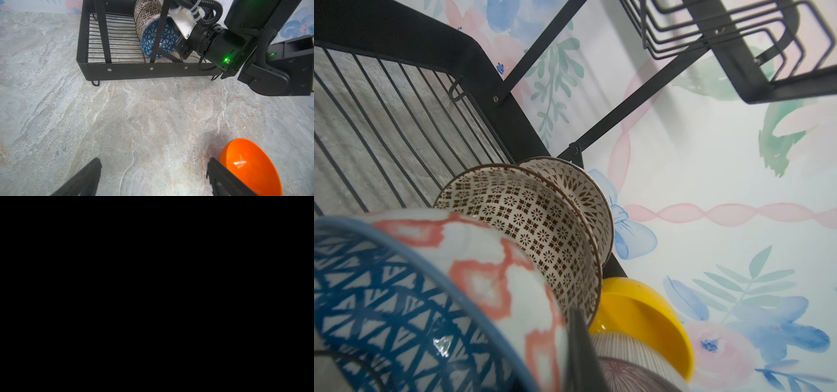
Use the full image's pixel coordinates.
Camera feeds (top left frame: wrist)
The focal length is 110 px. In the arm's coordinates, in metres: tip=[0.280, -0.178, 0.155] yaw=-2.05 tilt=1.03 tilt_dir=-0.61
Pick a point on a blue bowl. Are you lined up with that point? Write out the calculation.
Blue bowl: pixel (147, 40)
Where the gripper would land if it went straight down: (138, 168)
Gap right in the picture ≈ 0.000 m
Gap up in the picture ≈ 0.275 m
Picture right, in the arm's axes = (cos(yaw), sin(yaw)) = (cos(-2.05), sin(-2.05)) = (-0.461, -0.887)
Picture up, in the arm's axes = (-sin(yaw), cos(yaw)) = (0.887, -0.461)
Move = gap right * picture right + gap up * picture up = 0.000 * (-0.461, -0.887) + 0.275 * (0.887, -0.461) = (0.244, -0.127) m
Target = tip + move = (0.280, -0.178) + (0.244, -0.127) = (0.524, -0.305) m
Length of the move = sqrt(0.244^2 + (-0.127)^2) = 0.275 m
Lined up (within 0.02 m)? 0.275 >= 0.02, so no
